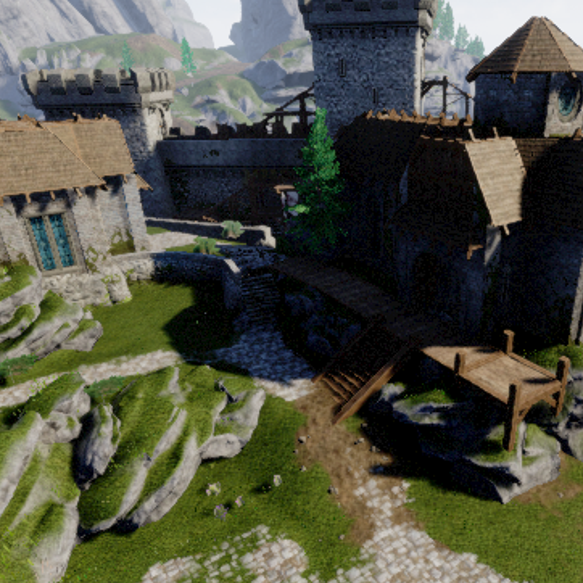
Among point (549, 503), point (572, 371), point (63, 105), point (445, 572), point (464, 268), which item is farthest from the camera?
point (63, 105)

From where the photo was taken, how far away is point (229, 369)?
27446mm

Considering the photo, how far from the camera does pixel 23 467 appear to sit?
20.1 metres

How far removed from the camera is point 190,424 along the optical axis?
23077mm

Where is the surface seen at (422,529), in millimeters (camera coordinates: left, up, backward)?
(-5060, -9121, -18885)

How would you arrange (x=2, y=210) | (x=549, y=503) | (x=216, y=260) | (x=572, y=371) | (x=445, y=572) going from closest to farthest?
(x=445, y=572) → (x=549, y=503) → (x=572, y=371) → (x=2, y=210) → (x=216, y=260)

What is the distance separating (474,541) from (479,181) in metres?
14.5

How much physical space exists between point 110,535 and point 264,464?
20.6 ft

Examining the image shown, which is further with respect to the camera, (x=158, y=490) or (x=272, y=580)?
(x=158, y=490)

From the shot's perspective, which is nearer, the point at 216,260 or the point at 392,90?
the point at 216,260

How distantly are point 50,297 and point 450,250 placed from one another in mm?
22268

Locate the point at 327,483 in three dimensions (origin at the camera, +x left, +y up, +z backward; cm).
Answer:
(-157, -797, -2103)

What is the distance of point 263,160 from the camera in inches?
2223

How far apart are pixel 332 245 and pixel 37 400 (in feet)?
61.3

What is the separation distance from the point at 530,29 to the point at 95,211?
26876 millimetres

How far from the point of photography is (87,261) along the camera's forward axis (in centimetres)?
3527

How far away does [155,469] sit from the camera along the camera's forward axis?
2140 cm

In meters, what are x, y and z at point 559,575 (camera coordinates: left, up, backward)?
(-9.26, -9.85, -16.27)

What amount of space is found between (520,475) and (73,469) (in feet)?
58.8

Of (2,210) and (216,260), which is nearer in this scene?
(2,210)

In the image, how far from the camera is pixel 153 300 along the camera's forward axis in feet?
120

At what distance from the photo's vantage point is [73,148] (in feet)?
119

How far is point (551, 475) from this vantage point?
20.0m
